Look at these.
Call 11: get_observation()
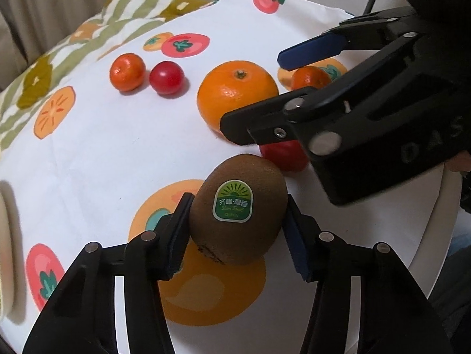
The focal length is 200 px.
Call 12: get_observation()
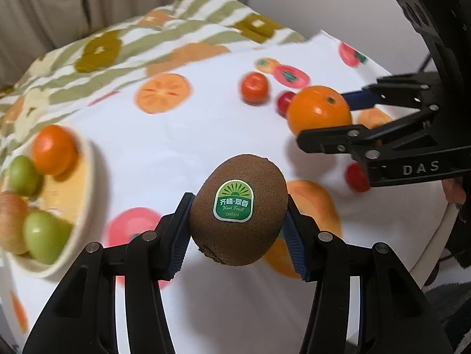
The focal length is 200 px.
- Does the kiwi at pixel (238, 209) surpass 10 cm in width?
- no
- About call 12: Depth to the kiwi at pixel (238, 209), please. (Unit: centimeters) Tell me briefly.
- Somewhere near 8.6 cm.
